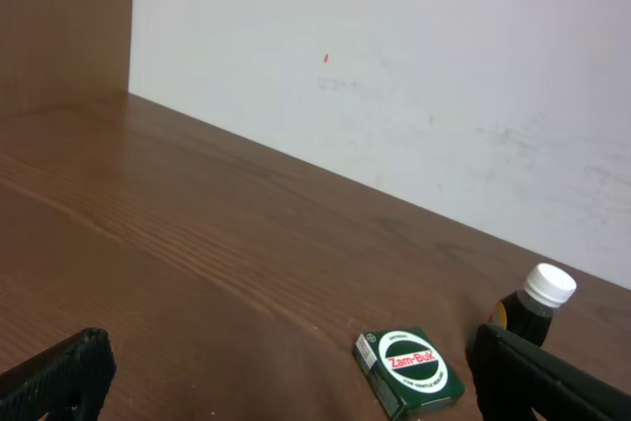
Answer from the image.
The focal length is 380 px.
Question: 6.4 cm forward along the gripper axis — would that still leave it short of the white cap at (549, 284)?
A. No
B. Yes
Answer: B

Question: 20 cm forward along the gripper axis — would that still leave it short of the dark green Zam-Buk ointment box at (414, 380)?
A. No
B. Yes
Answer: A

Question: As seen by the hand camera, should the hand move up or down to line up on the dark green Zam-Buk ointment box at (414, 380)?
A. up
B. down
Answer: B

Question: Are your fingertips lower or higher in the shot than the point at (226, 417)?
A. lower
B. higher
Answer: B

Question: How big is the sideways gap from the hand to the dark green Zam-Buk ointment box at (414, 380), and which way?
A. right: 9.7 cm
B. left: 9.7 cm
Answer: A

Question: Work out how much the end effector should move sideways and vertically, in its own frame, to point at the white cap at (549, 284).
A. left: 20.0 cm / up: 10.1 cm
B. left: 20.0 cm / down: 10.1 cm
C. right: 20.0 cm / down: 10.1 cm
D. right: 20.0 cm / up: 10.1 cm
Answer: C

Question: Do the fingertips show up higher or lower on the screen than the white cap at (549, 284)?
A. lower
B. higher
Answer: A

